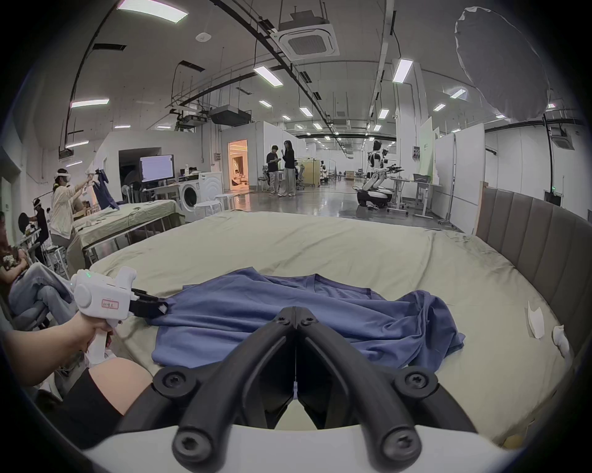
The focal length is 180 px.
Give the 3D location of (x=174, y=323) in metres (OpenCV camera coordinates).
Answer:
(-0.252, 0.180, 0.279)

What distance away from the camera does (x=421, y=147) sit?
10.478ft

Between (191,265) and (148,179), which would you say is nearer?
(191,265)

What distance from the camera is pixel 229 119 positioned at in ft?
19.178

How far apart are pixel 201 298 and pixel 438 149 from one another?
4.612 metres

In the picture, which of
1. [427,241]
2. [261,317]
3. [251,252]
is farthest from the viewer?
[427,241]

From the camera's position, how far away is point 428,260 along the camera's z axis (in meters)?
0.544

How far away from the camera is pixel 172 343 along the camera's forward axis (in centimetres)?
22.9

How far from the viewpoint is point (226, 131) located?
6.784m

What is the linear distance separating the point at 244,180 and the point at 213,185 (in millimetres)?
5251

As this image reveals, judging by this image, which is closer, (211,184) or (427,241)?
(427,241)

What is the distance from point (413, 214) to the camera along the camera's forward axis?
3.284 metres

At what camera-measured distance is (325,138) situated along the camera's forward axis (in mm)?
7166

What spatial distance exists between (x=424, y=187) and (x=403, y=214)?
82.2cm

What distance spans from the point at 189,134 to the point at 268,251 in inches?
323.71

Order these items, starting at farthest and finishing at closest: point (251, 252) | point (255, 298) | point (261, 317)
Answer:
1. point (251, 252)
2. point (255, 298)
3. point (261, 317)

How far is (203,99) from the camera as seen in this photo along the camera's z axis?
17.492ft

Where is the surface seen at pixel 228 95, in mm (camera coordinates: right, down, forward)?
(-3076, -6407, 5891)

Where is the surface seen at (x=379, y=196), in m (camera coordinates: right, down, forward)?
(1.892, -0.929, 3.638)

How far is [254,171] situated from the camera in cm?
716.3

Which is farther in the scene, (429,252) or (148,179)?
(148,179)

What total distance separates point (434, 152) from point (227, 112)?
264.04 inches

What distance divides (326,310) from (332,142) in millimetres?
8304
